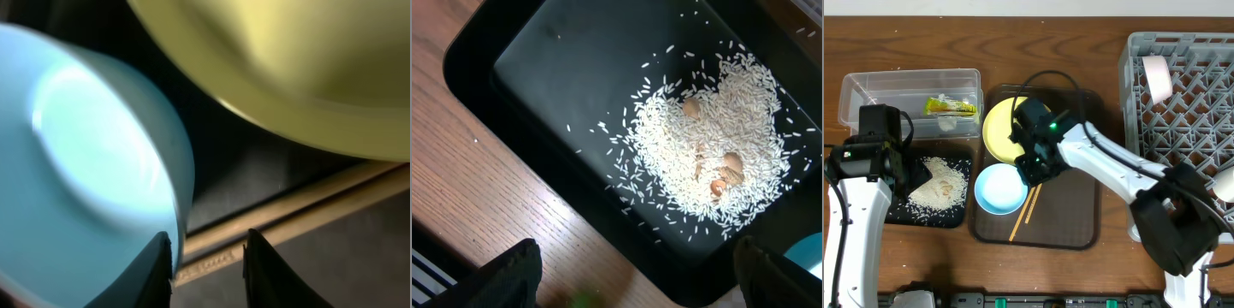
If the gripper moves 28 cm in the direction it points, is it still short of the black tray near (556,69), or not?
No.
I need to line up with the black tray near (556,69). How far sideways? A rough figure will do.
Left: 6 cm.
For the hand to aim right at the black tray near (556,69), up or down according to its camera?
Up.
